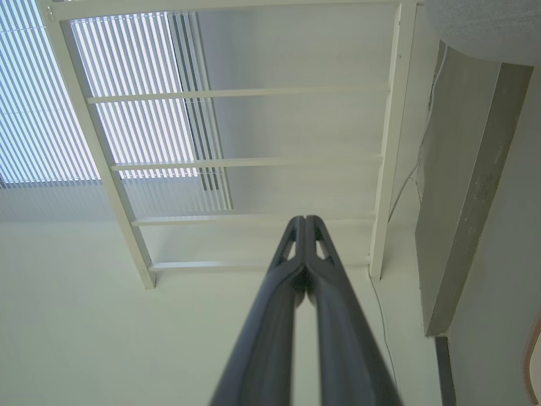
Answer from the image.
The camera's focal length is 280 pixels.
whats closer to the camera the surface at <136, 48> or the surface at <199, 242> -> the surface at <136, 48>
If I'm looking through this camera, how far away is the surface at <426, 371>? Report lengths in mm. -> roughly 876 mm
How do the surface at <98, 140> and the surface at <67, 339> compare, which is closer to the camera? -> the surface at <98, 140>
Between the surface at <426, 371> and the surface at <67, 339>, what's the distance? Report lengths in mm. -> roughly 1279 mm
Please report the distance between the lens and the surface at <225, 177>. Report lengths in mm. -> roughly 1051 mm
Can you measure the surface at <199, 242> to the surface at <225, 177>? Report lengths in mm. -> roughly 273 mm
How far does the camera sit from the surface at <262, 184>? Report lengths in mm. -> roughly 1079 mm
